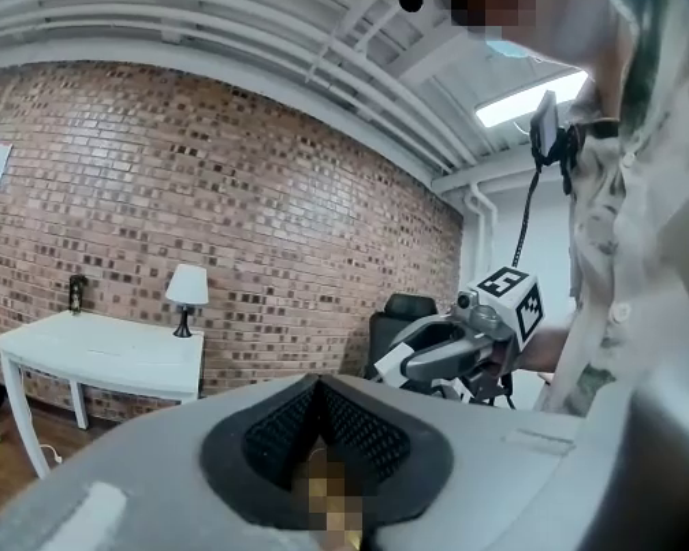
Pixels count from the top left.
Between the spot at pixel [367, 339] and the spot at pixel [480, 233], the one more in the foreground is the spot at pixel [367, 339].
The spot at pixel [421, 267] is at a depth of 6.6 feet.
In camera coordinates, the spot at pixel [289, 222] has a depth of 4.1 feet.
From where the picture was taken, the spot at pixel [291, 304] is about 4.1 feet away.
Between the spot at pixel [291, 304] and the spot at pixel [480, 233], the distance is 7.5 feet.
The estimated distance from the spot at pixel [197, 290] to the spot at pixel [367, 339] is 4.2 feet.
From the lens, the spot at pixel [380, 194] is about 5.6 feet away.
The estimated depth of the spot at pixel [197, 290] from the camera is 2.7 feet.
